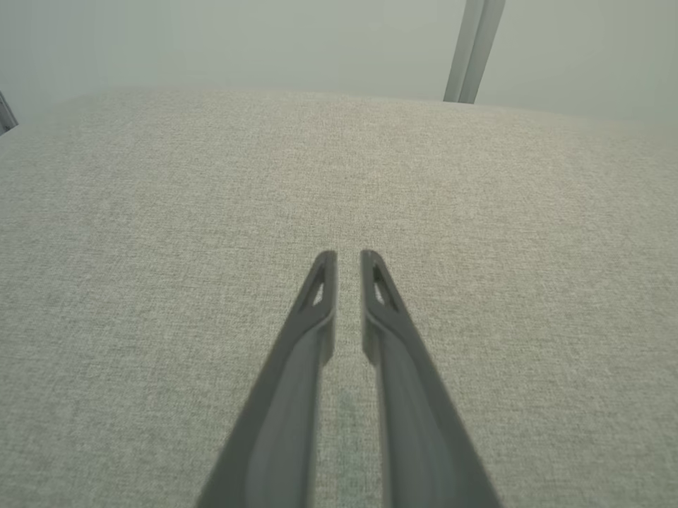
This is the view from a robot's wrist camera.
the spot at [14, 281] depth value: 18 cm.
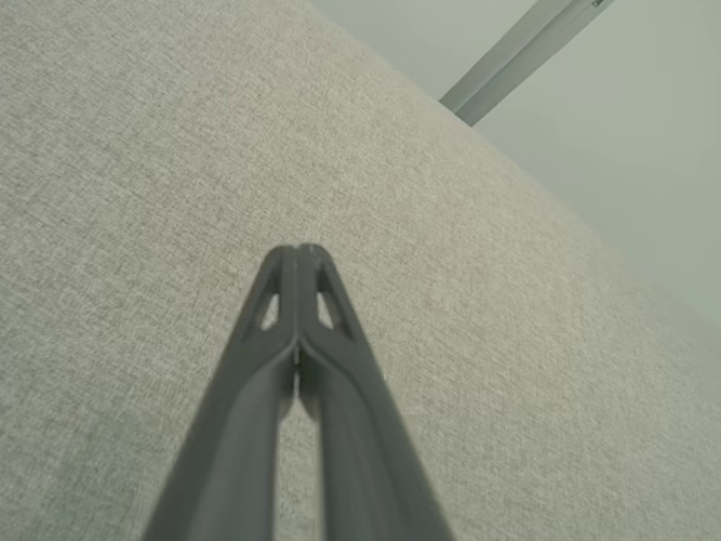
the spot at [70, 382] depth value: 14 cm.
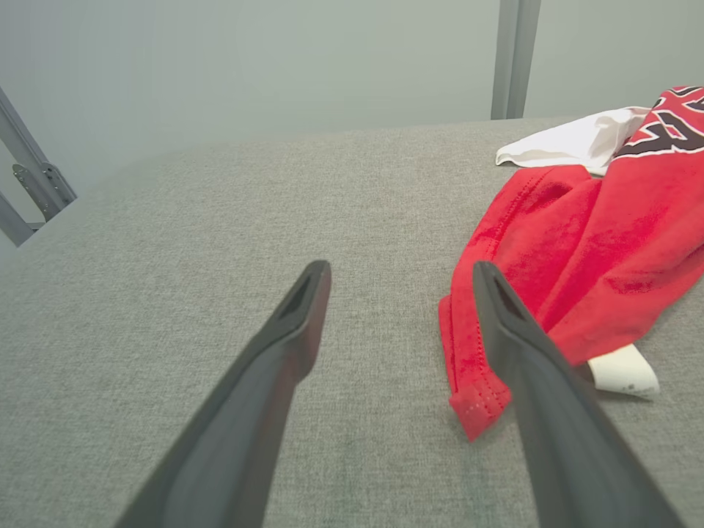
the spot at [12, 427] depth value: 19 cm.
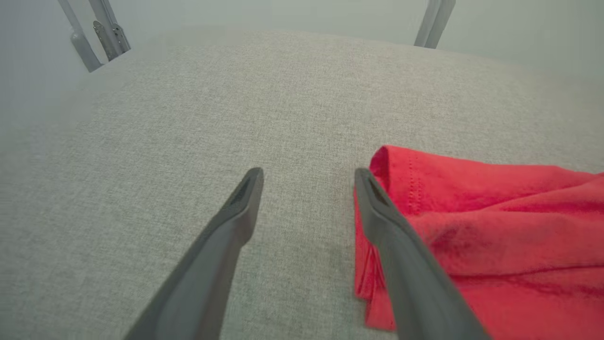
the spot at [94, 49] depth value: 68 cm.
